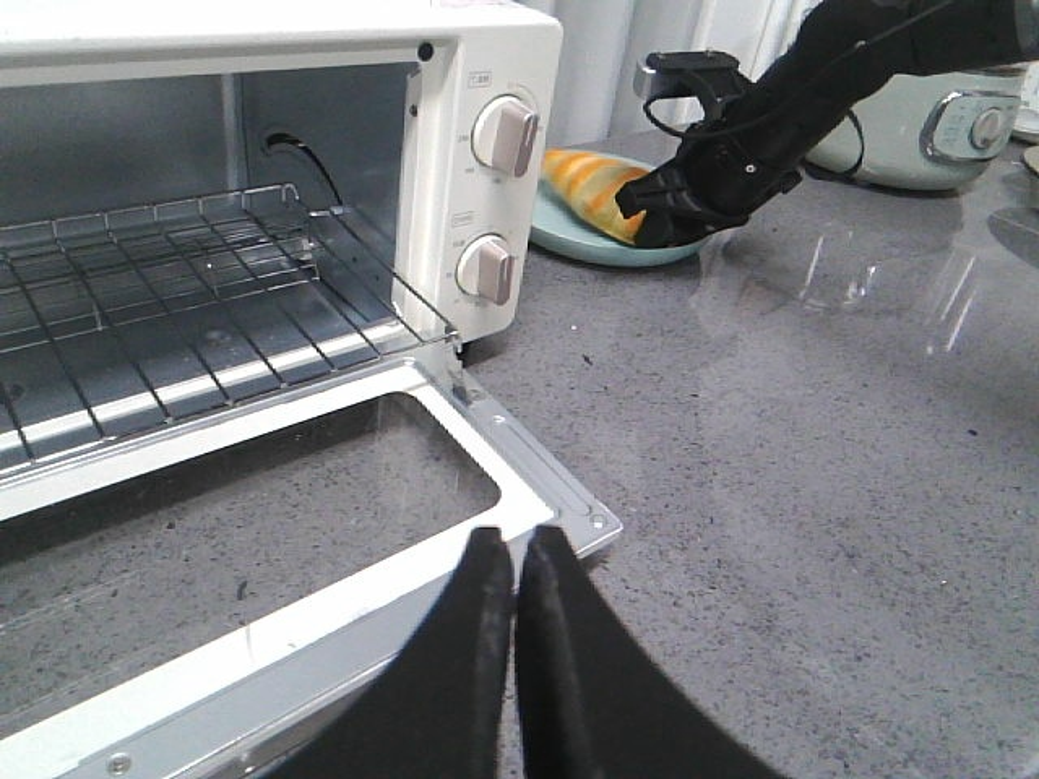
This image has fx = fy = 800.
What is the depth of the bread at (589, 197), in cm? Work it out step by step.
Physical size ≈ 5.9 cm
Edges: (582, 220), (603, 157)
Size in pixels = sqrt((603 - 582)^2 + (220 - 157)^2) = 66 px
Distance = focal length * physical size / size in pixels = 800 * 5.9 / 66 = 71.5 cm
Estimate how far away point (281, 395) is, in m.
0.39
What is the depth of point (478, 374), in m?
0.48
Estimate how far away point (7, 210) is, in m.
0.44
